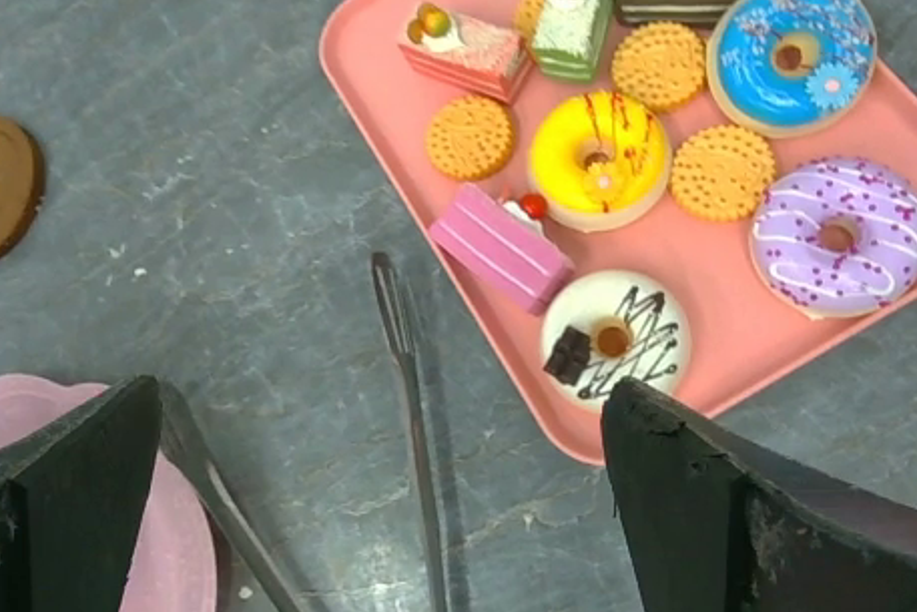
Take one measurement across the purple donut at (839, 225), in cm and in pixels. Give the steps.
Real size ≈ 6.8 cm
Edge pixels: (840, 157), (840, 316)
Size in pixels = 316 - 157 = 159 px
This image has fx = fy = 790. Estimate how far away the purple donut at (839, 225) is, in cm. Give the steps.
Distance from the camera = focal length · real size / size in pixels = 790 · 6.8 / 159 = 33.8 cm
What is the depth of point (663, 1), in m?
0.38
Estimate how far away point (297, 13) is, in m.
0.49
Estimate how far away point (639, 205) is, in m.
0.37
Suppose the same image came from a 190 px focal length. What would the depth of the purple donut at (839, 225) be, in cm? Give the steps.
Distance from the camera = focal length · real size / size in pixels = 190 · 6.8 / 159 = 8.1 cm
